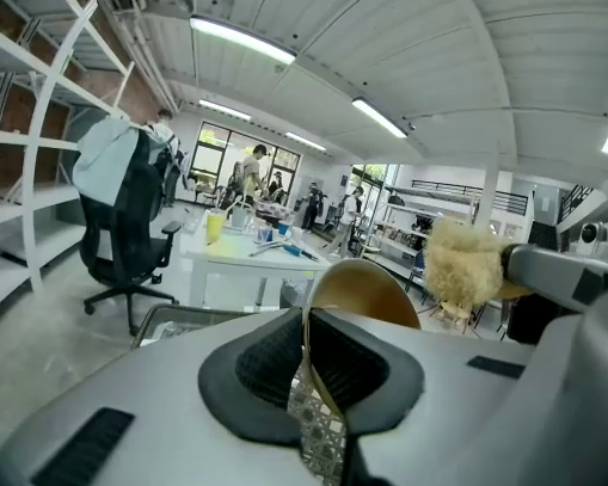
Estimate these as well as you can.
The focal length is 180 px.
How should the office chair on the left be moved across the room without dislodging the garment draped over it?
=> Roll it slowly on its casters while keeping the garment steady on the backrest.
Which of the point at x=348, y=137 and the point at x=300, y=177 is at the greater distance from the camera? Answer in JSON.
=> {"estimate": "point at x=300, y=177"}
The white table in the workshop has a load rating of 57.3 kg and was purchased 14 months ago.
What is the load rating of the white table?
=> 57.3 kg
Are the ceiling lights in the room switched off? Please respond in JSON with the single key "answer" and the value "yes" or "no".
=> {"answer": "no"}
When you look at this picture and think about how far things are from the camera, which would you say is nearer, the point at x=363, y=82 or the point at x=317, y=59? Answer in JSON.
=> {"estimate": "point at x=317, y=59"}
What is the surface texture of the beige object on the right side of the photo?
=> Fluffy and fibrous
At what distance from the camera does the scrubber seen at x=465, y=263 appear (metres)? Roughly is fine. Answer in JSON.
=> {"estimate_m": 0.1}
